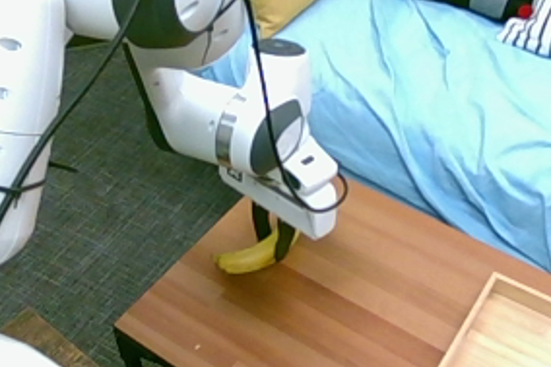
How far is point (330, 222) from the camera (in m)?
1.068
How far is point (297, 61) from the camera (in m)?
0.952
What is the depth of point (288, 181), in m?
1.030
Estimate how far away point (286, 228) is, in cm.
112.0
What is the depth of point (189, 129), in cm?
92.9
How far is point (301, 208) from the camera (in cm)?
106.1
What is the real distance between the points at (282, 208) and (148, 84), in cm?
30.8
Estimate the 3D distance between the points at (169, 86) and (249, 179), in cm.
28.6
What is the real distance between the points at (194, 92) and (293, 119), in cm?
12.4
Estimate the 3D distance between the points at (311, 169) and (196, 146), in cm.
16.9
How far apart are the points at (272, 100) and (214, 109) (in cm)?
7.0
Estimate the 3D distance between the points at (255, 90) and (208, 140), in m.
0.082
